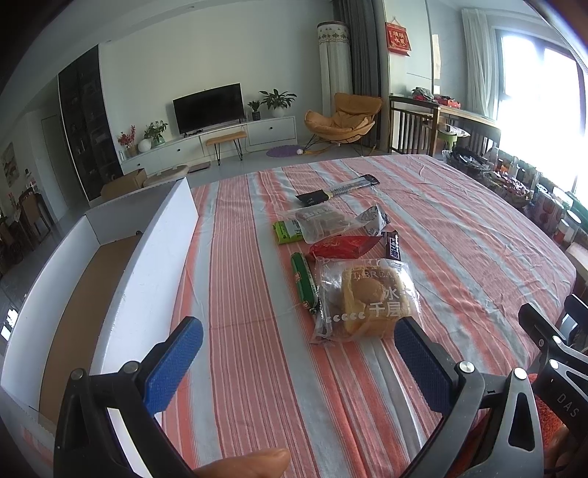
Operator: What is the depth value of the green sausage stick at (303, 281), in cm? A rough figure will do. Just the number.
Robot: 28
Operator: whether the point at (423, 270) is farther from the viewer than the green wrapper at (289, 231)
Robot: no
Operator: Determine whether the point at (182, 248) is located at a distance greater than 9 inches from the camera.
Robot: yes
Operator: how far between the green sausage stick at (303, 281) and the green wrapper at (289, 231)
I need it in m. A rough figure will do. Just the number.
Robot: 0.12
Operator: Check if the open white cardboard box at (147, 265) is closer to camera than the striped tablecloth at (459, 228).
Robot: yes
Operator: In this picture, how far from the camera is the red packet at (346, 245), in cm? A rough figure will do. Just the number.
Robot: 27
